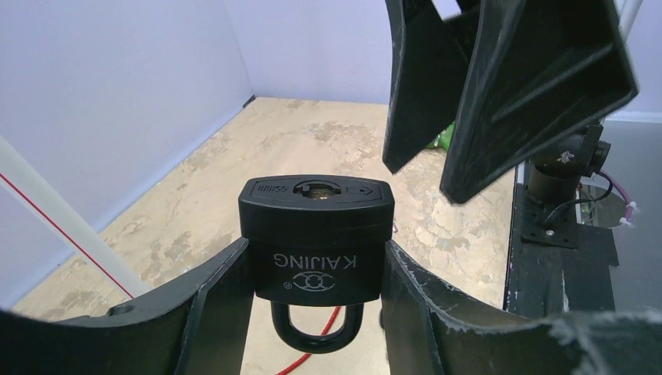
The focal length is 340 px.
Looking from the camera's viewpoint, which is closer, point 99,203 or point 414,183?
point 414,183

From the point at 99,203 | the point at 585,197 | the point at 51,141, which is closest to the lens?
the point at 585,197

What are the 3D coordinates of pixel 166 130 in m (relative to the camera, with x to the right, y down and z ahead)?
(-0.396, -0.139, 0.779)

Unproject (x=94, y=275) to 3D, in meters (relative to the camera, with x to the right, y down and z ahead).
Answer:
(-0.409, 0.144, 0.561)

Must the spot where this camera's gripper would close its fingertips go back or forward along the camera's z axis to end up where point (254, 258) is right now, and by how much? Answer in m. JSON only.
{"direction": "back", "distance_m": 0.022}

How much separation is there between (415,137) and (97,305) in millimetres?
562

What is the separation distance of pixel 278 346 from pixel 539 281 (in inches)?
13.55

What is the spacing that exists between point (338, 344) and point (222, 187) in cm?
59.4

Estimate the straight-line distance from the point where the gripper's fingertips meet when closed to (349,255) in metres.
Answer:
0.032

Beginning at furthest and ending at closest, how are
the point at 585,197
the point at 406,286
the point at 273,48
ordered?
the point at 273,48 → the point at 585,197 → the point at 406,286

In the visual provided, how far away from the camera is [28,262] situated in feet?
1.895

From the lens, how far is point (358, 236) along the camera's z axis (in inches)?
4.58

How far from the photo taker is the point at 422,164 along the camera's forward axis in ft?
2.125

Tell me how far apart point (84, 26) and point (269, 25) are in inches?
16.05

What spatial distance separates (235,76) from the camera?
3.110ft

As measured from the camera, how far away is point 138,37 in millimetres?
682

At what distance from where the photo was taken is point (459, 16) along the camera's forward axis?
0.604ft

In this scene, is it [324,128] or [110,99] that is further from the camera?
[324,128]

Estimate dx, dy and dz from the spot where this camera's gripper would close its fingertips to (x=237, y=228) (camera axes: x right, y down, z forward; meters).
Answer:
(-0.166, 0.043, 0.445)

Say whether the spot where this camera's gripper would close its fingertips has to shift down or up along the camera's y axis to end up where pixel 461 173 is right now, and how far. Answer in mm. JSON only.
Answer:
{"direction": "up", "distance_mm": 31}

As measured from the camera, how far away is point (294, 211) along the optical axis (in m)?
0.112

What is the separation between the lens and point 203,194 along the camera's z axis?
2.240 ft

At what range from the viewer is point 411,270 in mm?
102

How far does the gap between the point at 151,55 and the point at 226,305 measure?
78.0cm

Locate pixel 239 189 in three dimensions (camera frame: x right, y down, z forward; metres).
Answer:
(-0.196, -0.002, 0.676)

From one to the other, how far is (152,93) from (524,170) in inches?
30.30

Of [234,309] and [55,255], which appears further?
[55,255]
